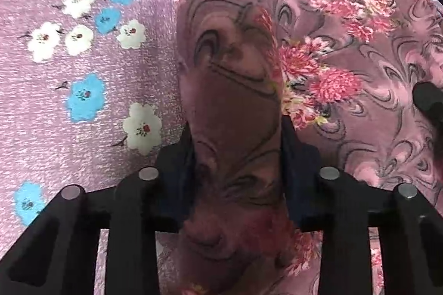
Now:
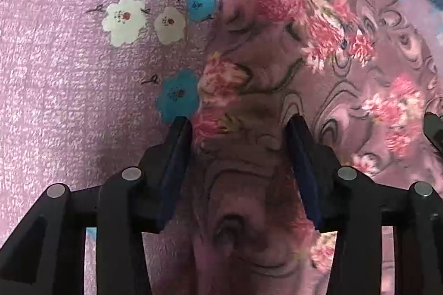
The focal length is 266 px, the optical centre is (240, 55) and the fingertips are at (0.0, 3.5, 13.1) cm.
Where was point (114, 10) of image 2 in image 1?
[36, 34]
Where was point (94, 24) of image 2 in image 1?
[22, 47]
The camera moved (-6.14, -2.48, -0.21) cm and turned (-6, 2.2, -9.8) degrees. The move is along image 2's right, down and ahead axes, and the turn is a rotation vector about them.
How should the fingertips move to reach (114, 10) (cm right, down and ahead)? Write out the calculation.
In image 1: (36, 34)
Lens distortion: too large to triangulate
Depth ~ 12.4 cm
Right of the camera ~ -6.4 cm
Down from the camera ~ -2.3 cm
Offset = (right, down, depth) - fingertips = (-6.4, -2.3, 12.4) - (0.0, 3.5, 13.1) = (-6.4, -5.8, -0.7) cm
Is that point where the fingertips would close? no
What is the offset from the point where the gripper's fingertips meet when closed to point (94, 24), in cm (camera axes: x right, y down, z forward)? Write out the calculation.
In image 1: (22, 47)
Lens distortion: too large to triangulate
Depth ~ 11.7 cm
Right of the camera ~ -7.2 cm
Down from the camera ~ -1.5 cm
Offset = (right, down, depth) - fingertips = (-7.2, -1.5, 11.7) - (0.0, 3.5, 13.1) = (-7.2, -5.0, -1.4) cm
Is that point where the fingertips would close? no
